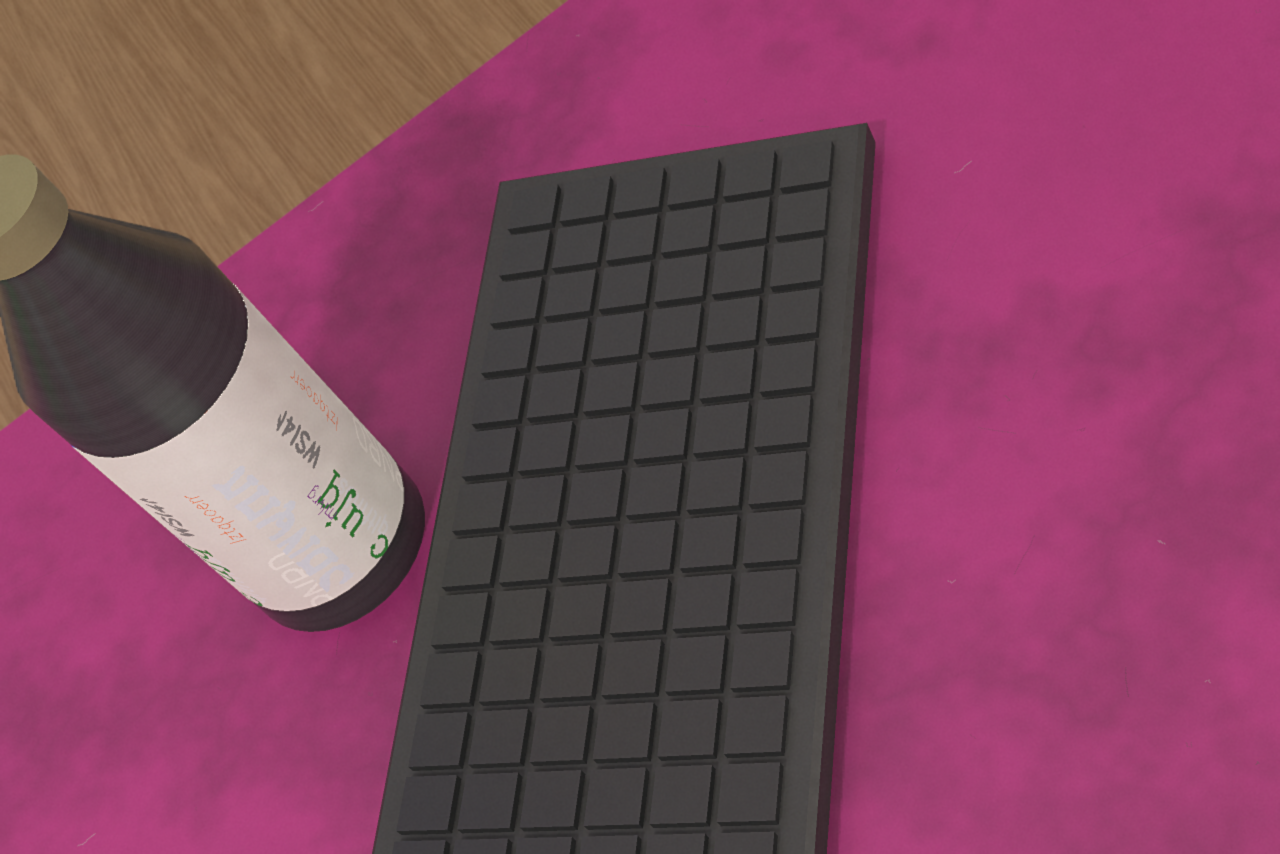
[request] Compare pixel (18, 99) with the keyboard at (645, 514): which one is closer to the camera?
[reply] The keyboard at (645, 514).
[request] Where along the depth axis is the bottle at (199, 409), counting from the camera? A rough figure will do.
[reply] 21 in.
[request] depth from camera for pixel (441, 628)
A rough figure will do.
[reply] 23 in.
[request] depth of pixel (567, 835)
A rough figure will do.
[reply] 21 in.
